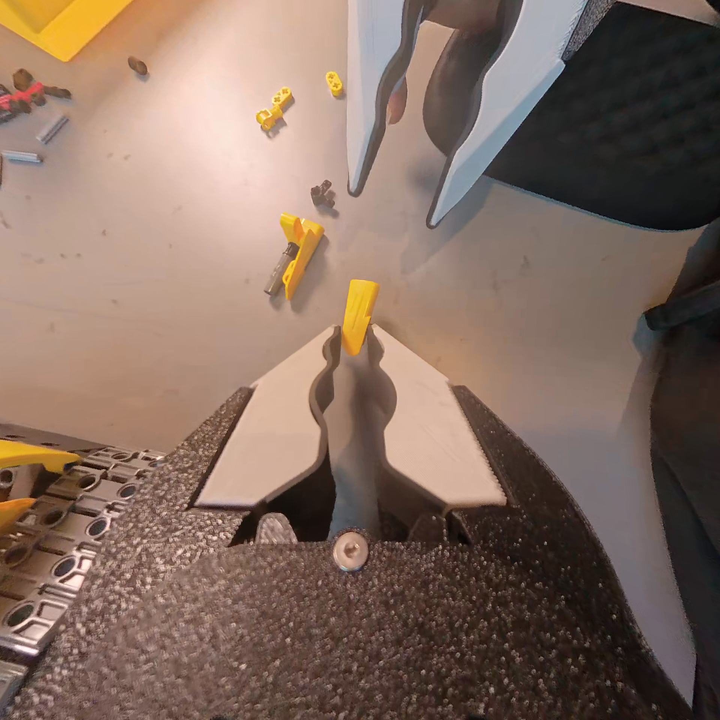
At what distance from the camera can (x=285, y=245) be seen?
178 mm

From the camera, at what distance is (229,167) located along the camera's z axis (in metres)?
0.190

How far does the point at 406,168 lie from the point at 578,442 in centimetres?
18.0

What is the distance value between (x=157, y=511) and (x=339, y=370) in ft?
0.354

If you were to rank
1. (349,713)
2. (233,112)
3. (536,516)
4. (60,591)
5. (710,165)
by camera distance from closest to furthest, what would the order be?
1. (349,713)
2. (536,516)
3. (60,591)
4. (710,165)
5. (233,112)

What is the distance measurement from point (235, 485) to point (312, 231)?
0.139 m

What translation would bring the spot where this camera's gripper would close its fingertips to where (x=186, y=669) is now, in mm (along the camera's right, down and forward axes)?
(-23, 55, -113)

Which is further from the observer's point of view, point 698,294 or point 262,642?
point 698,294

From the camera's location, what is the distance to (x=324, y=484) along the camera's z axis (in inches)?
2.81

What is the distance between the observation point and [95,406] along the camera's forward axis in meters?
0.162

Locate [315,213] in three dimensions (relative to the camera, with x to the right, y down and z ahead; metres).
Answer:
(-0.026, -0.088, 0.181)

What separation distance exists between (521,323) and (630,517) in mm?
104

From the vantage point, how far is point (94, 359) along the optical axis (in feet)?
0.551

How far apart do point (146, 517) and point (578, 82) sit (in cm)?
26.8

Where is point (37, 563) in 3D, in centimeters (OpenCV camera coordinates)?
(-9.7, 6.1, 9.1)

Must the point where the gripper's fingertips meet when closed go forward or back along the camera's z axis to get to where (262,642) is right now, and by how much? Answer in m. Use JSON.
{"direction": "back", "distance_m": 0.111}

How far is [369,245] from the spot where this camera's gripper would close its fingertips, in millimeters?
58

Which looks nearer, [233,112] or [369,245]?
[369,245]

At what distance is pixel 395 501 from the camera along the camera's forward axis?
75 mm

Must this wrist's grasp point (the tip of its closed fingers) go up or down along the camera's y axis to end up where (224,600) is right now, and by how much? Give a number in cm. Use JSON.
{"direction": "down", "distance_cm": 5.1}

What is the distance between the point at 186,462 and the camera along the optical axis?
72 millimetres

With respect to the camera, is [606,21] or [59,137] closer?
[606,21]

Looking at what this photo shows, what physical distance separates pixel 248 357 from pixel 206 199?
105 millimetres

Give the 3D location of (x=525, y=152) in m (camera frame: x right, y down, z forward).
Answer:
(0.090, -0.113, 0.164)

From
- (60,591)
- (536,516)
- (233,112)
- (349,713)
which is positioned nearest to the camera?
(349,713)

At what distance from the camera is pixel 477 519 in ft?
0.200

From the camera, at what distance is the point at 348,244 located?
176 millimetres
